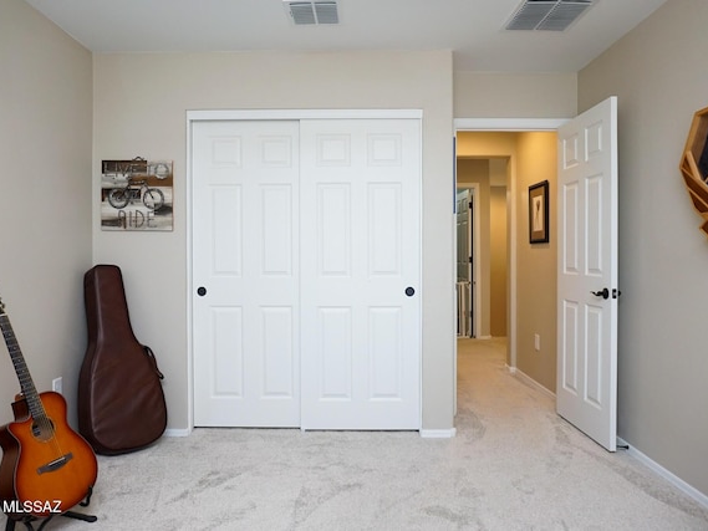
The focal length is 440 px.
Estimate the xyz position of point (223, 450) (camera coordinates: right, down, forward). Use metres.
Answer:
(-0.78, 1.11, 2.63)

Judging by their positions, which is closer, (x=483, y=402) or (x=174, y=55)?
(x=174, y=55)

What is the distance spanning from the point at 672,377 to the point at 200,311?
2775 mm

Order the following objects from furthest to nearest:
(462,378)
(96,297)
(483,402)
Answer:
(462,378) > (483,402) > (96,297)

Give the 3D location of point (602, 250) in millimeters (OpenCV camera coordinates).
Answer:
(1486, -89, 2638)

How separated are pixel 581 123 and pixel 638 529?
2.28 m

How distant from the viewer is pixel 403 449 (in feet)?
8.68

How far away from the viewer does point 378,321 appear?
291 centimetres

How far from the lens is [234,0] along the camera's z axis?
2.27 meters

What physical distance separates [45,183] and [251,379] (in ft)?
5.50

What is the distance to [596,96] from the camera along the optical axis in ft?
9.80

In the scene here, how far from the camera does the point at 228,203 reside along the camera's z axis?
2.92m

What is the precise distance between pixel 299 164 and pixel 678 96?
7.01 ft

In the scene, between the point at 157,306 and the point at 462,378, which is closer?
the point at 157,306

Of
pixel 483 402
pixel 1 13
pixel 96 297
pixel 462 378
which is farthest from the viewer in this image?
pixel 462 378

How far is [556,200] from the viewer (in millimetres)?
3500

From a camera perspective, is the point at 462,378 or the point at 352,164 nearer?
the point at 352,164

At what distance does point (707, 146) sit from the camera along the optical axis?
2.07 metres

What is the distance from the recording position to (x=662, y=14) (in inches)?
92.8

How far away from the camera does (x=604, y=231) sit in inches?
103

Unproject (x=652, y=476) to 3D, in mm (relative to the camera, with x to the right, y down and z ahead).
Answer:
(1574, 1115, 2330)

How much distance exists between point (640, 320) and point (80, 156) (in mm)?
3508

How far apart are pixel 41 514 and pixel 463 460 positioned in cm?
201
